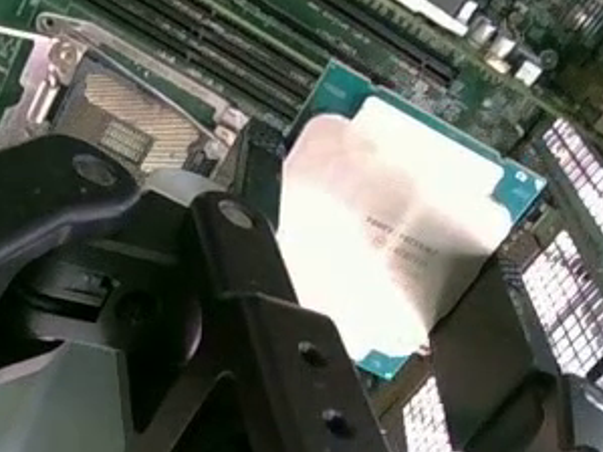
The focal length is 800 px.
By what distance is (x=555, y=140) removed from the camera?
1.031 ft

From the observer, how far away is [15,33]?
0.293 m

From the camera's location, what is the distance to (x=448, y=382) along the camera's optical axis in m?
0.145

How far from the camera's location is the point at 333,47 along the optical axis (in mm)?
322

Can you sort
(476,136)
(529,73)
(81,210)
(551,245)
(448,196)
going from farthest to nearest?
(476,136), (551,245), (529,73), (448,196), (81,210)

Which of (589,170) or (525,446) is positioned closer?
(525,446)

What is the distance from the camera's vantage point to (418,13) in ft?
0.810

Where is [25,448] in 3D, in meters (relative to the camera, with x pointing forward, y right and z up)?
(0.300, -0.106, -0.086)

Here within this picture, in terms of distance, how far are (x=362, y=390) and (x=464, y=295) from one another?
7.2 centimetres

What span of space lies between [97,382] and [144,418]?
264 millimetres

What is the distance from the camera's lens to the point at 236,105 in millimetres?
333

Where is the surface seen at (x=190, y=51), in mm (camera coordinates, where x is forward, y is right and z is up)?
(321, -44, 69)

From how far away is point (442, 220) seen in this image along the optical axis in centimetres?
14.6

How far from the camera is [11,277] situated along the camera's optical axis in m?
0.093

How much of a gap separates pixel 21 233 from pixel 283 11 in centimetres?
24.0

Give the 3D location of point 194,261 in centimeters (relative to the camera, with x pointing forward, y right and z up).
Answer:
(10.5, -1.4, -0.5)

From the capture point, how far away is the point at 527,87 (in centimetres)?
26.2

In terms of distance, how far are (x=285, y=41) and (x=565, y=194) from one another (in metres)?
0.122

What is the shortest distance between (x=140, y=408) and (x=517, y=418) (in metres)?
0.059

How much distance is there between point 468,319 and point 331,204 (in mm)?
34

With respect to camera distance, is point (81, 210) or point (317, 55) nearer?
point (81, 210)

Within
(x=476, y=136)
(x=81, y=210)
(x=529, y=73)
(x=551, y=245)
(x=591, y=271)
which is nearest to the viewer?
(x=81, y=210)

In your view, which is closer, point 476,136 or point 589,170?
point 589,170
